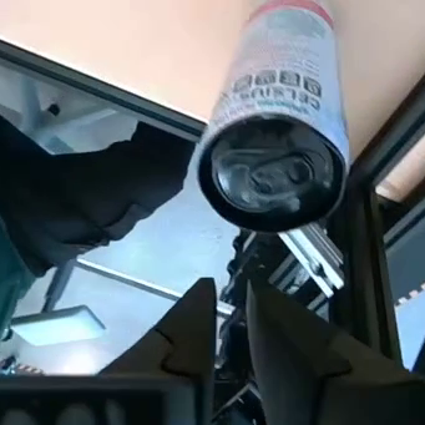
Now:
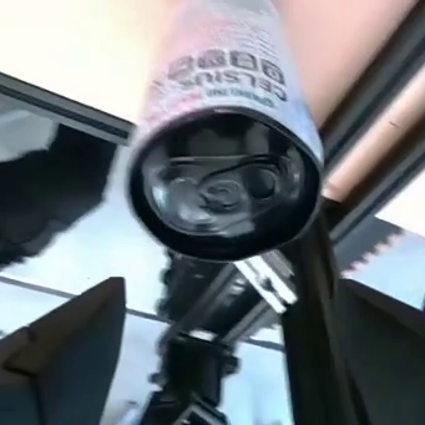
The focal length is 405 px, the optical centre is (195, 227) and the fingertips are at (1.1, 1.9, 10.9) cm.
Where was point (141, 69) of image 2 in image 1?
[216, 77]
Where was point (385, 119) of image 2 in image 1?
out of view
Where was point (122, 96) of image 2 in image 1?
[199, 100]
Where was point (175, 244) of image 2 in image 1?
[233, 218]
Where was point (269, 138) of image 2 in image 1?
[304, 139]
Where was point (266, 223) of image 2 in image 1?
[302, 204]
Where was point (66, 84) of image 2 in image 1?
[151, 89]
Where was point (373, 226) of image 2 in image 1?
out of view
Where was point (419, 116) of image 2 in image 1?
out of view
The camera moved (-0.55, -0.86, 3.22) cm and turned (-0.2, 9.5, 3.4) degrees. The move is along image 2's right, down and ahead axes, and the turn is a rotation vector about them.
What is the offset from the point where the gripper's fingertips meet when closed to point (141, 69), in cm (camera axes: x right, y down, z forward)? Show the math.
Match in image 1: (216, 77)
Lens distortion: small
With the camera's turn undone = (216, 77) rotated by (0.2, -9.5, -3.4) degrees = (140, 75)
Disparity in y = 75 - 69 = 6 px, too small to triangulate
Depth: about 23.8 cm
Right of the camera = (x - centre x) * depth / focal length = (141 - 195) * 23.8 / 405 = -3.2 cm
Down from the camera = (y - centre y) * depth / focal length = (69 - 227) * 23.8 / 405 = -9.3 cm
From the fingertips = (right, down, depth) - fingertips = (-3.2, -9.3, 23.8) - (1.1, 1.9, 10.9) = (-4.3, -11.2, 12.9) cm
Is that point where the fingertips would close? no
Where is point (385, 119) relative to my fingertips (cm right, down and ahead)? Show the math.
Match in image 1: out of view, so can't triangulate
Depth: about 24.4 cm
Right of the camera: about 11.6 cm
Down from the camera: about -6.6 cm
From the fingertips = (right, down, depth) - fingertips = (11.6, -6.6, 24.4) - (1.1, 1.9, 10.9) = (10.5, -8.5, 13.5) cm
Is that point where the fingertips would close? no
